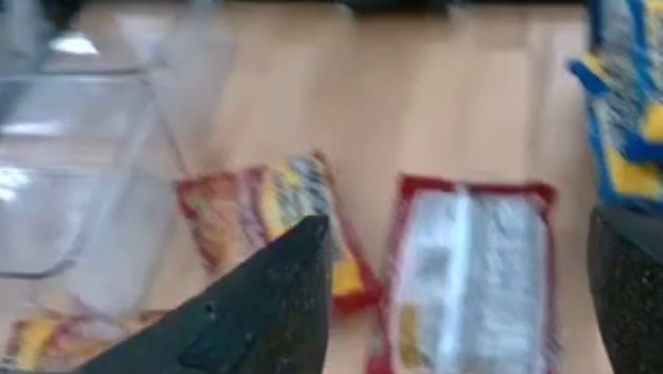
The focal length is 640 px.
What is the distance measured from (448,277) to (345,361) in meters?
0.088

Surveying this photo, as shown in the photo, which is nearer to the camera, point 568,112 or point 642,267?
point 642,267

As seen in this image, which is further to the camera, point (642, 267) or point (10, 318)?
point (10, 318)

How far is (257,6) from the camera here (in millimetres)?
647

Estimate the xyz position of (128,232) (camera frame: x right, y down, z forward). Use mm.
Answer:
(-133, 29, 437)

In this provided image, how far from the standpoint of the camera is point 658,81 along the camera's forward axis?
0.334 metres

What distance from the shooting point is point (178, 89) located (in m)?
0.535

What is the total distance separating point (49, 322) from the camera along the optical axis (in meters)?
0.463

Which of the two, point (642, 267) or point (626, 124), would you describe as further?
point (626, 124)

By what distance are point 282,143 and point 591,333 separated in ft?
0.920

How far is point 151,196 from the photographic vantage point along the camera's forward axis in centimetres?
47.0

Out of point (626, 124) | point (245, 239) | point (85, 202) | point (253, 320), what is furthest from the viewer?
point (85, 202)

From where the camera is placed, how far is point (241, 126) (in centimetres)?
55.7

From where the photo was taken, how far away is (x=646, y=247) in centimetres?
8.6

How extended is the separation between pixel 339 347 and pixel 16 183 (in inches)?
13.10

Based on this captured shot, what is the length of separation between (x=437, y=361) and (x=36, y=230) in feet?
1.138

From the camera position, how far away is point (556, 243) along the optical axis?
43.1 cm

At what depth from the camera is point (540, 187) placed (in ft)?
1.395

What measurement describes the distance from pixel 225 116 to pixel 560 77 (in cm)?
29.1

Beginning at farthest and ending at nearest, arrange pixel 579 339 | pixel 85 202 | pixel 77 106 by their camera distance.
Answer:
1. pixel 77 106
2. pixel 85 202
3. pixel 579 339

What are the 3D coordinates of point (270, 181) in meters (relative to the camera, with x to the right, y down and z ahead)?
(-0.042, -0.005, 0.458)

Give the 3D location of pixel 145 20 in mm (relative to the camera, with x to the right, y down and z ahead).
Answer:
(-193, -175, 671)

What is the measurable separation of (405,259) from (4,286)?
1.022 ft
